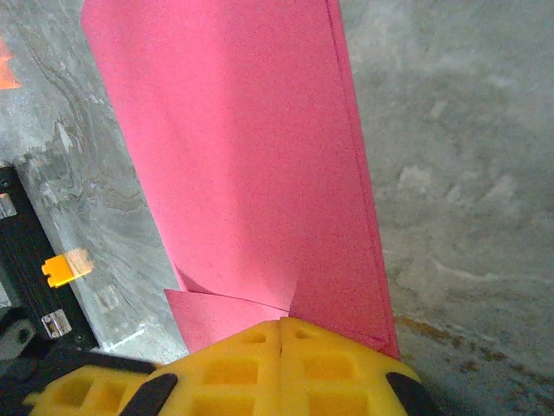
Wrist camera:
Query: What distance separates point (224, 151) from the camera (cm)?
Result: Point (224, 151) sits about 8 centimetres away.
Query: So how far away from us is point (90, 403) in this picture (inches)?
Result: That's 4 inches.
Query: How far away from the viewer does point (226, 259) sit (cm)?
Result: The depth is 10 centimetres.
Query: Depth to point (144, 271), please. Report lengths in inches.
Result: I'd say 7 inches.
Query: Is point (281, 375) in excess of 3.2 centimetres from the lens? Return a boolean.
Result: True
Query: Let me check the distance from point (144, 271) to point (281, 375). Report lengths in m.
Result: That's roughly 0.14 metres.
